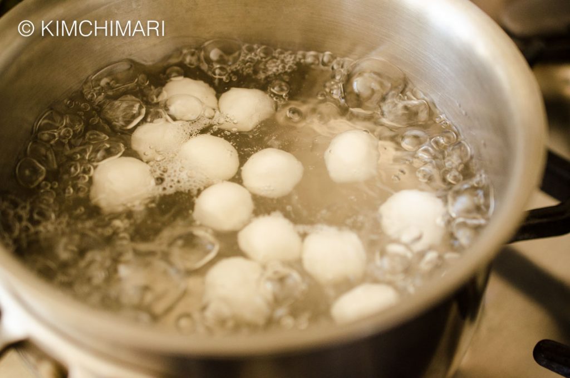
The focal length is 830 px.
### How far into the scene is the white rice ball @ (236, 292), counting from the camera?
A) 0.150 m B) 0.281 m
B) 0.281 m

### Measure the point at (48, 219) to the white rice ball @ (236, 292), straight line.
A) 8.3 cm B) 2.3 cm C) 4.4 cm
A) 8.3 cm

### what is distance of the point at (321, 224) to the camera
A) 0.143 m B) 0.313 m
B) 0.313 m

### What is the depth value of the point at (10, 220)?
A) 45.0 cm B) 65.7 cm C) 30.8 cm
C) 30.8 cm

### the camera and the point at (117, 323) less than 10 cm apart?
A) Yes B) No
B) No

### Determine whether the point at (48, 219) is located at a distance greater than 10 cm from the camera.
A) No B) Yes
B) Yes

